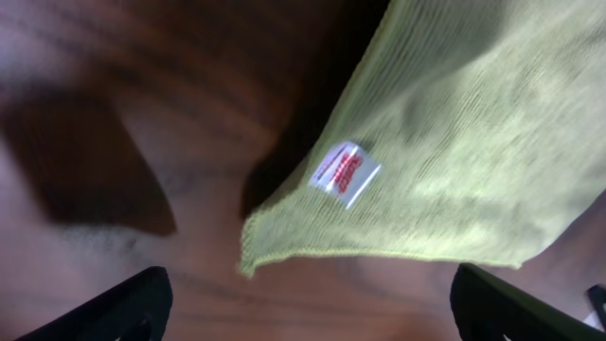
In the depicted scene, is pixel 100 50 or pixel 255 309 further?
pixel 255 309

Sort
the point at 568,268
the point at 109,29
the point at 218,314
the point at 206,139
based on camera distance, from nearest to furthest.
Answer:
the point at 109,29, the point at 206,139, the point at 218,314, the point at 568,268

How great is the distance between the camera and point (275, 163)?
0.371 feet

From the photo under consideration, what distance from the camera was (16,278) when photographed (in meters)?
0.09

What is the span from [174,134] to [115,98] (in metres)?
0.02

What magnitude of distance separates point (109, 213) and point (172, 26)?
0.194ft

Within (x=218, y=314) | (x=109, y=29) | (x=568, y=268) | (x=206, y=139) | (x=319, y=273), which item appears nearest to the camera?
(x=109, y=29)

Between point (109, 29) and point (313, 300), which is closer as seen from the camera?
point (109, 29)

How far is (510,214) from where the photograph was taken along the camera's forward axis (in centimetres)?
22.4

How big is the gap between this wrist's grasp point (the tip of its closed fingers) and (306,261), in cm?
5.6

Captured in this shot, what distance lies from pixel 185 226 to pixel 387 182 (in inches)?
3.38

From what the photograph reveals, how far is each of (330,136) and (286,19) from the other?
0.04m

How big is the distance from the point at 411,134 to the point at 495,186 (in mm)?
94

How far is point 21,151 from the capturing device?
0.251 feet

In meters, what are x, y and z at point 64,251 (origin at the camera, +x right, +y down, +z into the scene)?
(-0.074, 0.025, 0.093)

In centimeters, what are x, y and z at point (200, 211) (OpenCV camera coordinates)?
(-3.7, 1.4, 10.9)

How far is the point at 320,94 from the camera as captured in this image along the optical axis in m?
0.11

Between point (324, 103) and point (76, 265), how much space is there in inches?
3.84

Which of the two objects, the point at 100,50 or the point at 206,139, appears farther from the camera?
the point at 206,139

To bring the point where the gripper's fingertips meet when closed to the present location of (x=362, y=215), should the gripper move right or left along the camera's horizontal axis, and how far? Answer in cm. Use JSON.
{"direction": "right", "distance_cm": 2.6}

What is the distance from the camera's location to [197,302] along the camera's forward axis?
13.0cm

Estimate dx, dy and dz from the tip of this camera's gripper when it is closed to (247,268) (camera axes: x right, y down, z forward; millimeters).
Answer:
(-19, 0, 13)

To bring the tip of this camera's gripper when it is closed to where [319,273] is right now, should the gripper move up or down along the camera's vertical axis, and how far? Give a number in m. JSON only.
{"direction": "down", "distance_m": 0.019}

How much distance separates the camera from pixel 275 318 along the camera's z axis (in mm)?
160

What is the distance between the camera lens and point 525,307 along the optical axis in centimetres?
6.4

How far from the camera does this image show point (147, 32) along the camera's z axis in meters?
0.08

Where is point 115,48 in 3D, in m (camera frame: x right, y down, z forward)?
(-0.047, -0.030, 0.075)
